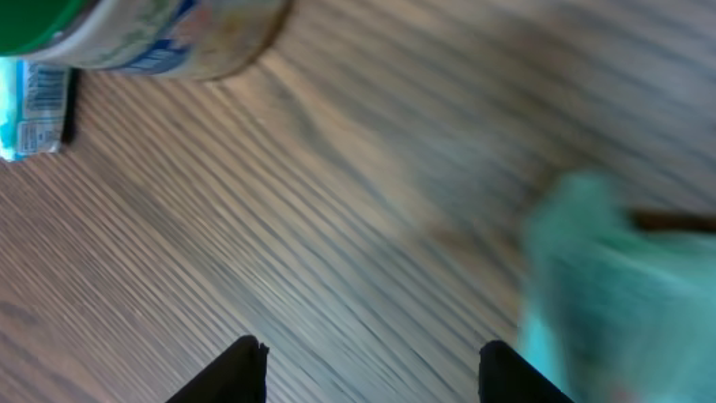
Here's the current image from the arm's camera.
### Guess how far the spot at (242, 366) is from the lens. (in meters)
0.084 m.

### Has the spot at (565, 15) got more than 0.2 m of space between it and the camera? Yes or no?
No.

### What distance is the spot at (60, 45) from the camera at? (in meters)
0.090 m.

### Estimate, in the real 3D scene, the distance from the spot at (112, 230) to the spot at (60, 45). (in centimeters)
10.6 cm.

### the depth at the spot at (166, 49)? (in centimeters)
10.8 cm.

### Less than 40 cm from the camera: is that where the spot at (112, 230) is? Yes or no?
Yes.

